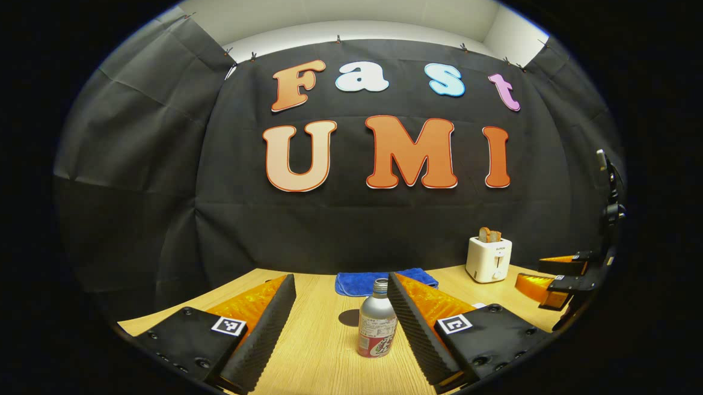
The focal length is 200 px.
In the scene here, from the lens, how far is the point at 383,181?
0.729 metres

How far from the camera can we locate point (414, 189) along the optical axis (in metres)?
0.733

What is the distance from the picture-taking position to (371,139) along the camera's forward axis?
0.737 meters

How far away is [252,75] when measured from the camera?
0.810m

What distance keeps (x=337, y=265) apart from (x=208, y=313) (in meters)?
0.717

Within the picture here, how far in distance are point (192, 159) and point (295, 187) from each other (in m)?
0.546

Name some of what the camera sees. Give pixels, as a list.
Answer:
- water bottle [376,328]

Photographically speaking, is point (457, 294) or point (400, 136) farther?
point (400, 136)

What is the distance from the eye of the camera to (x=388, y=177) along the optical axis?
72.9cm

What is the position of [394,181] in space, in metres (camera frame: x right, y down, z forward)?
(0.168, -0.068, 0.729)

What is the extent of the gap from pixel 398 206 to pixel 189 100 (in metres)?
1.157

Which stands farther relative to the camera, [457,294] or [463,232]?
[463,232]

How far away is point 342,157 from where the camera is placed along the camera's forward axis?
734 millimetres

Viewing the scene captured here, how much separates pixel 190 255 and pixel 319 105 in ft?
3.139

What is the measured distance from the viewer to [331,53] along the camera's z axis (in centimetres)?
80.8

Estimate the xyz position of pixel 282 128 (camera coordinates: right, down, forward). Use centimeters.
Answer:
(-29.7, -34.4, 75.3)

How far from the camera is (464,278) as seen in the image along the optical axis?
61.3 centimetres
